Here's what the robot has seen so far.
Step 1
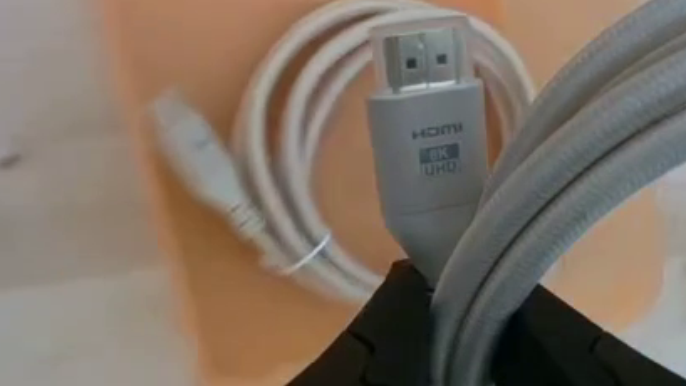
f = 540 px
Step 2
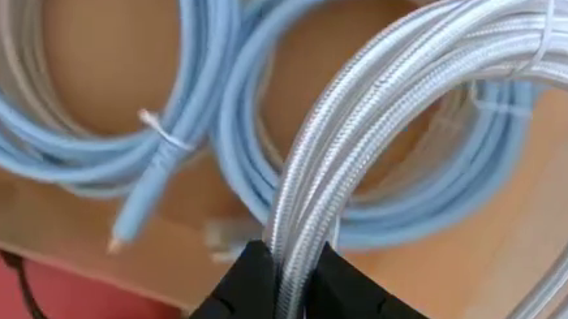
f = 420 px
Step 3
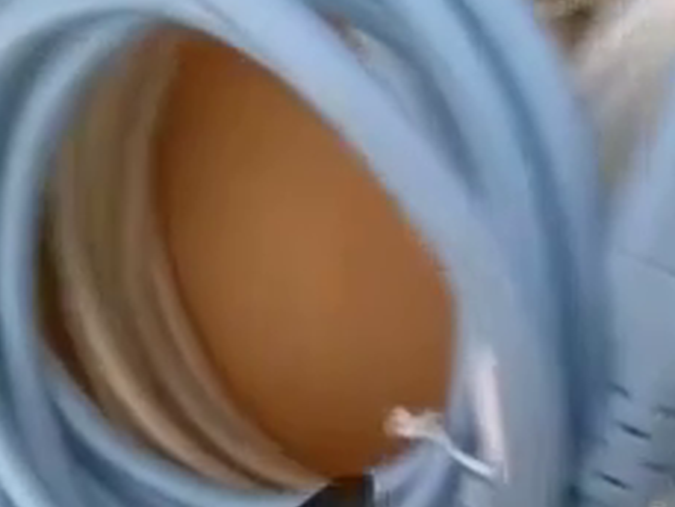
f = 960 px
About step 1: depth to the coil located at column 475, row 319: 82 mm
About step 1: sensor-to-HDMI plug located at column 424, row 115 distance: 96 mm
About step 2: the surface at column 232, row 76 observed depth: 172 mm
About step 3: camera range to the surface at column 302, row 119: 208 mm
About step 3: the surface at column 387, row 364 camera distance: 206 mm
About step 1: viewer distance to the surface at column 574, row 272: 288 mm
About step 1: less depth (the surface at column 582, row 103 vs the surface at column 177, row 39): The surface at column 582, row 103
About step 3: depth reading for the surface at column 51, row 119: 173 mm
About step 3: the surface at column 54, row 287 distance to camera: 199 mm
